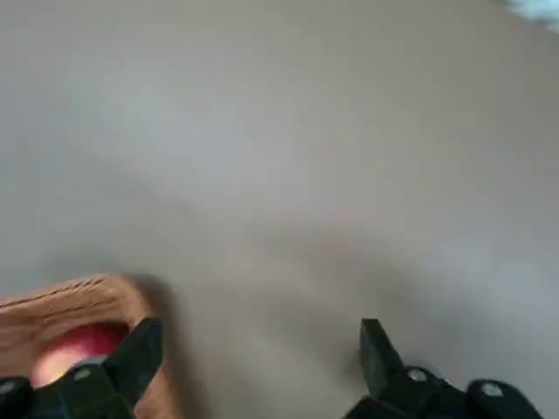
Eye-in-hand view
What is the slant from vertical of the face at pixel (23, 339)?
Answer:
Approx. 30°
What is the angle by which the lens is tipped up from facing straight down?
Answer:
Approx. 4°
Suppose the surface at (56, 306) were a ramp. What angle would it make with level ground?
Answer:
Approx. 61°
